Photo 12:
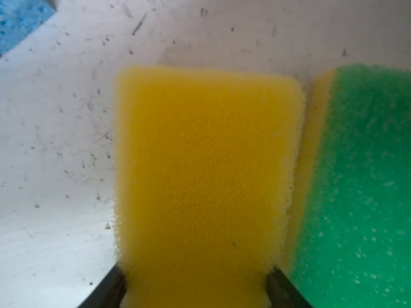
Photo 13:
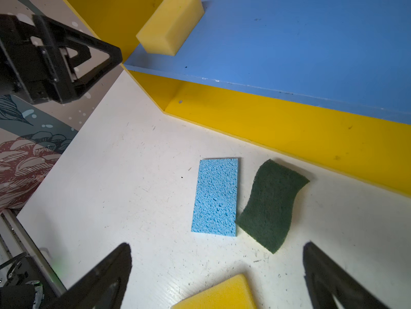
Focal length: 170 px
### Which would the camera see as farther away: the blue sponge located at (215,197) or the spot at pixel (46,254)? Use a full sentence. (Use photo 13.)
Between the blue sponge located at (215,197) and the spot at pixel (46,254), the greater distance from the camera belongs to the spot at pixel (46,254).

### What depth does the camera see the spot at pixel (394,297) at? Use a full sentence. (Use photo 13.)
The depth of the spot at pixel (394,297) is 18.0 cm.

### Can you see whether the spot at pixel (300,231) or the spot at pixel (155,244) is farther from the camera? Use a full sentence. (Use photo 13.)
Depth comparison of the spot at pixel (300,231) and the spot at pixel (155,244): the farther is the spot at pixel (155,244).

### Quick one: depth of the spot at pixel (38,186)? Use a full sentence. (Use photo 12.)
Relative to the camera, the spot at pixel (38,186) sits at a depth of 9.4 cm.

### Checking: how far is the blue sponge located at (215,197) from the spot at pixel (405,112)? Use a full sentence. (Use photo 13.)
Measured in 3D, the distance from the blue sponge located at (215,197) to the spot at pixel (405,112) is 23.9 cm.

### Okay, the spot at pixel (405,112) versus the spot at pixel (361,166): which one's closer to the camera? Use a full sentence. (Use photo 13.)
Comparing the spot at pixel (405,112) and the spot at pixel (361,166), the smaller distance from the camera belongs to the spot at pixel (405,112).

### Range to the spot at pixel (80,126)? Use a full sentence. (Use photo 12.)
The spot at pixel (80,126) is at a depth of 8.9 cm.

